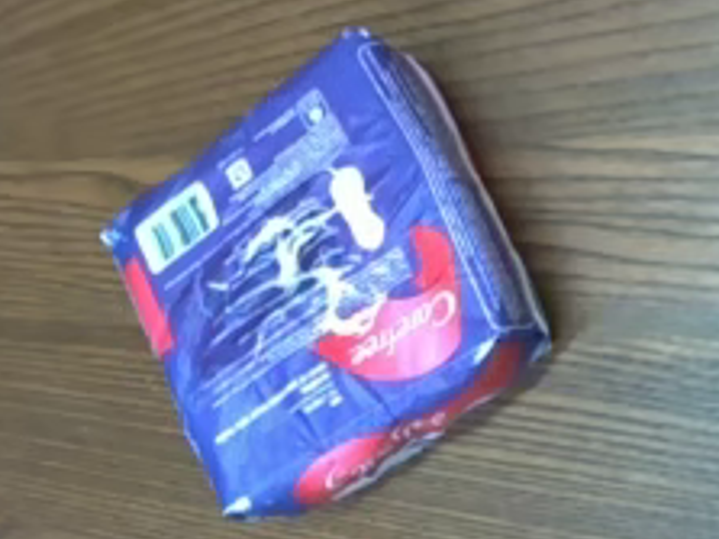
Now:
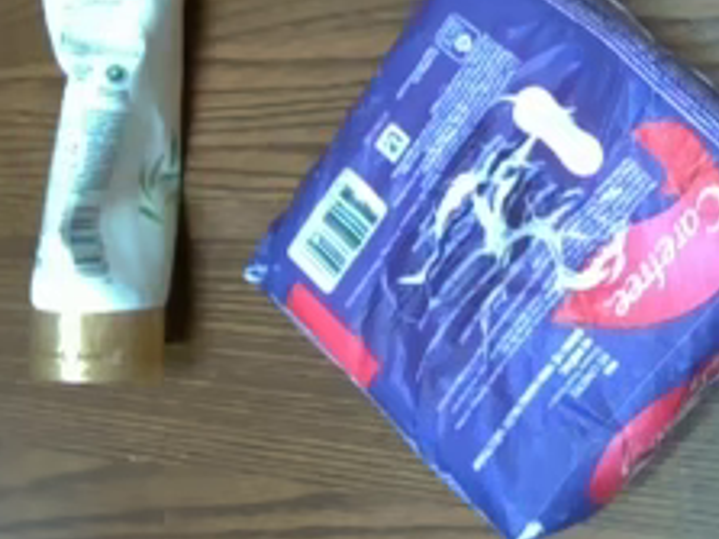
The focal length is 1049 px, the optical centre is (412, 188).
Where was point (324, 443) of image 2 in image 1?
[341, 538]
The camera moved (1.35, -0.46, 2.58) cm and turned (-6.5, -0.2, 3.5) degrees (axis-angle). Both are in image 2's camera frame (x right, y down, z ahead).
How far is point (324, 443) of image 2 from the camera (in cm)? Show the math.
Match in image 1: (341, 538)
Lens distortion: small
Without the rotation = (341, 538) rotated by (6.5, 0.2, -3.5) degrees = (364, 413)
Shift in x = 364 - 324 = 40 px
Pixels from centre = 364 - 412 = -48 px
Depth = (focal length * move right - pixels from centre * move ahead) / shift = (1049 * 1.35 - (-48) * 2.58) / 40 = (1416.15 - (-123.84)) / 40 = 1539.99 / 40 = 38.5 cm
